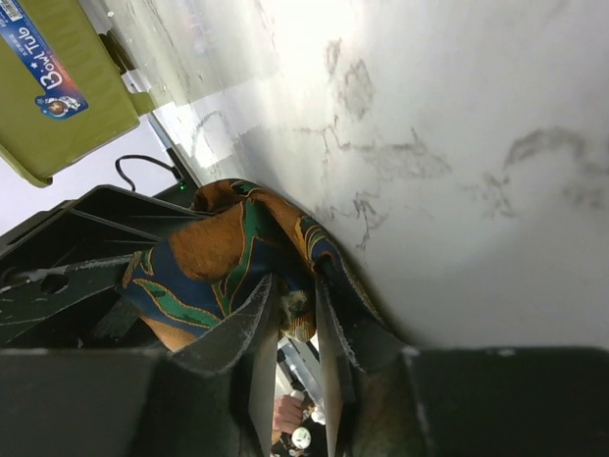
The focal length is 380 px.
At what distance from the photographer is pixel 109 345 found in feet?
0.595

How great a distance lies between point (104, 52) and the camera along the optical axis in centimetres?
41.0

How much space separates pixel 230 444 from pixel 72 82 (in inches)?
17.80

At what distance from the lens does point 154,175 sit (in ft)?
2.830

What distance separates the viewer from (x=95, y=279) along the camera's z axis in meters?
0.153

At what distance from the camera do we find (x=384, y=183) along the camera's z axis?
7.2 centimetres

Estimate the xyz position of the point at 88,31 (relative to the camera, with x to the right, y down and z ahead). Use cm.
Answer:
(-22.2, -20.3, 39.1)

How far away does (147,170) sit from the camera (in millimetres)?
852

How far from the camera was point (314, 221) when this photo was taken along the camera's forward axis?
0.124m

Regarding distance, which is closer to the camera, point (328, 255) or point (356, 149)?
point (356, 149)

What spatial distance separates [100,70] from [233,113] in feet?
1.181

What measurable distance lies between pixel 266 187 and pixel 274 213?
0.95 inches

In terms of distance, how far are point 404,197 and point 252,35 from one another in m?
0.054

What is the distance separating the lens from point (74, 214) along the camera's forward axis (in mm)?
175

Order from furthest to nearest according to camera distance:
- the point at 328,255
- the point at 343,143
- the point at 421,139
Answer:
1. the point at 328,255
2. the point at 343,143
3. the point at 421,139

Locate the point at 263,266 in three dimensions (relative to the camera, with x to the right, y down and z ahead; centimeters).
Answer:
(-1.5, 1.4, 14.0)

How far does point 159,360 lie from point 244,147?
0.128 metres

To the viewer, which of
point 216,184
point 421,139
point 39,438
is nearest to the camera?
point 39,438

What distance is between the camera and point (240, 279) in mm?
140

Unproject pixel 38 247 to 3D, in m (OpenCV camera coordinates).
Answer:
(-0.112, 0.008, 0.160)

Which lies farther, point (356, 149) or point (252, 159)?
point (252, 159)

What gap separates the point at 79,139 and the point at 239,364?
1.533 feet
